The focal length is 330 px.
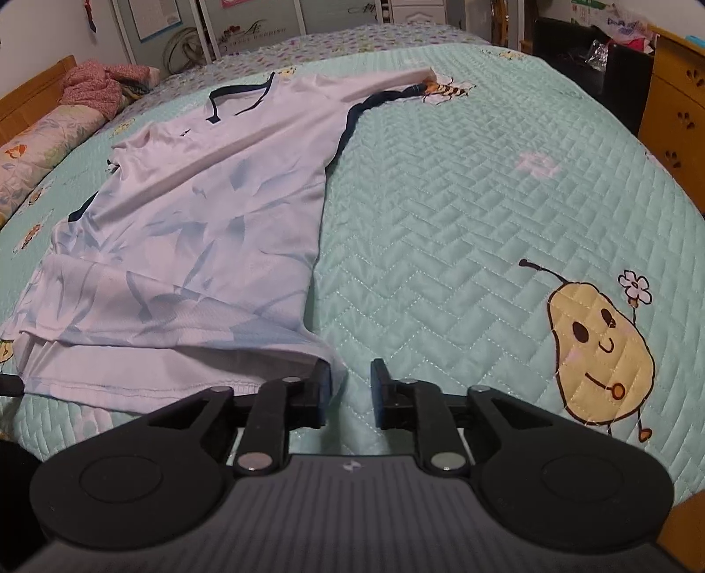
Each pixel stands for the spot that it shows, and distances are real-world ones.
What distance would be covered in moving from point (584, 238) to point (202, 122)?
0.589m

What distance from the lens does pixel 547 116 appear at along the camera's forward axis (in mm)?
344

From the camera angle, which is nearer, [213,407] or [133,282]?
[213,407]

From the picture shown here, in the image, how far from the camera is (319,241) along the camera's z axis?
24.7 cm

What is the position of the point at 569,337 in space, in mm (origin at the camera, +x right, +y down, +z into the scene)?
(124, 28, 158)

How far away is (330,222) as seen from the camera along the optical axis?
0.852 ft

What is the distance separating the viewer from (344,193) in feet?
0.926

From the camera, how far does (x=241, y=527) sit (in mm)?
39

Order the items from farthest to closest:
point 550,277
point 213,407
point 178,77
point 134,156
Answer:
1. point 178,77
2. point 134,156
3. point 550,277
4. point 213,407

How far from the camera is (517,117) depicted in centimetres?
34.7

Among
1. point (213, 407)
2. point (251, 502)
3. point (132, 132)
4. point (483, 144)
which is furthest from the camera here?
point (132, 132)

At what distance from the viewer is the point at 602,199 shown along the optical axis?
23.2 centimetres

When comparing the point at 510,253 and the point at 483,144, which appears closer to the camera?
the point at 510,253

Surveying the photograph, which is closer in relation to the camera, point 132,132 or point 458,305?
point 458,305

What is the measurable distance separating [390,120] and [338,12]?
217.1 cm

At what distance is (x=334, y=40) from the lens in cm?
95.6

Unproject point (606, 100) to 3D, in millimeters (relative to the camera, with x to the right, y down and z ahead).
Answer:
(893, -670, 756)

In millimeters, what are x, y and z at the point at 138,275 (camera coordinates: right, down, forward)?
(-160, -10, 207)

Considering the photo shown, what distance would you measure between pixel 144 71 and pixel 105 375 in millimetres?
1755

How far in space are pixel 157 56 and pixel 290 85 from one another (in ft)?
8.030

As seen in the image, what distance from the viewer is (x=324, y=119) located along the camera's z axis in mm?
379

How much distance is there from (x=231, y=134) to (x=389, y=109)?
22.5 centimetres

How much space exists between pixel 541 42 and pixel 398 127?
1463 mm
